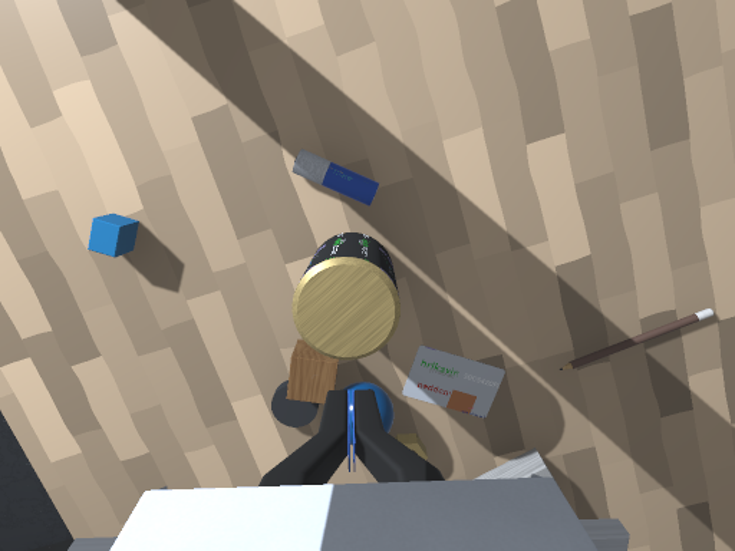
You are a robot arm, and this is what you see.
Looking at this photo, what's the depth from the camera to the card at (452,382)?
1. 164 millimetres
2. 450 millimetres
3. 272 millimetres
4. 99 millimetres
2. 450 millimetres
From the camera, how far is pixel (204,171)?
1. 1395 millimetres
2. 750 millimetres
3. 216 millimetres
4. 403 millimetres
4. 403 millimetres
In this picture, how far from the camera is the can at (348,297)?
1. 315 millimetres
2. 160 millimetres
1. 315 millimetres
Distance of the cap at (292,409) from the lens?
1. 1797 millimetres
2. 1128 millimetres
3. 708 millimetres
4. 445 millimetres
4. 445 millimetres
